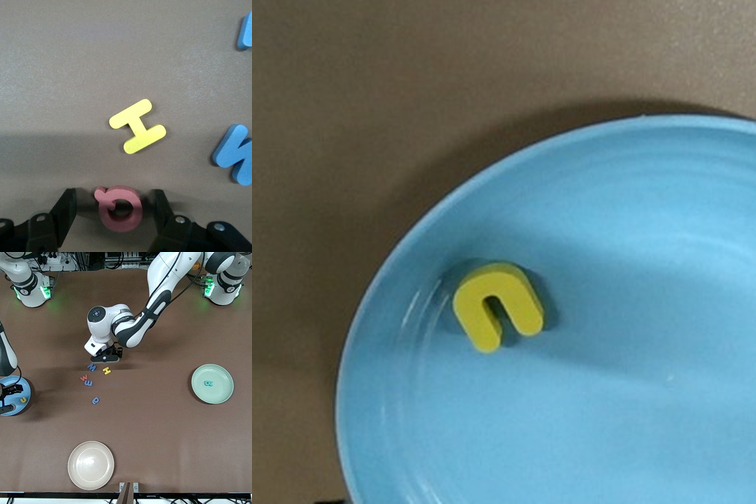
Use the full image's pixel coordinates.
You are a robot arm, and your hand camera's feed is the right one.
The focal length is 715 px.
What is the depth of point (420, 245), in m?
0.19
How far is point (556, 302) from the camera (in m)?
0.22
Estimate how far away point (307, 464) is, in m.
0.24
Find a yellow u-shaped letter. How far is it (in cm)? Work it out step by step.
Position in the image: (501, 304)
Endpoints: (459, 325), (532, 288)
Apparent span = sqrt((532 - 459)**2 + (325 - 288)**2) = 82 px
Physical span ~ 2.5 cm
Depth = focal length * physical span / apparent span = 715 * 2.5 / 82 = 21.8 cm
